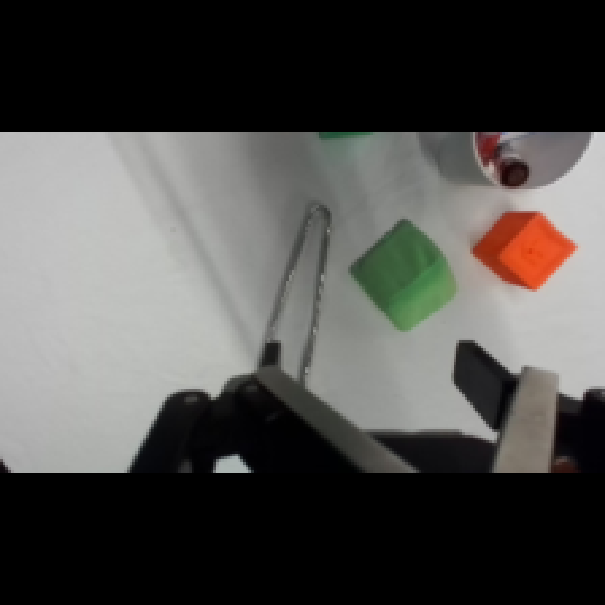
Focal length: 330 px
1. Give me the width of the green block seen at (409, 279), please. Use a full sentence.
From the image, the width of the green block seen at (409, 279) is estimated at 0.086 m.
2. From the camera's point of view, which is nearer: the orange block seen at (525, 249) or the white cup seen at (552, 155)? Use a full sentence.
Between the orange block seen at (525, 249) and the white cup seen at (552, 155), the one more in the foreground is the white cup.
3. Tell me the distance from the viewpoint to the green block seen at (409, 279). Use a full sentence.
The green block seen at (409, 279) sits 0.342 m from the camera.
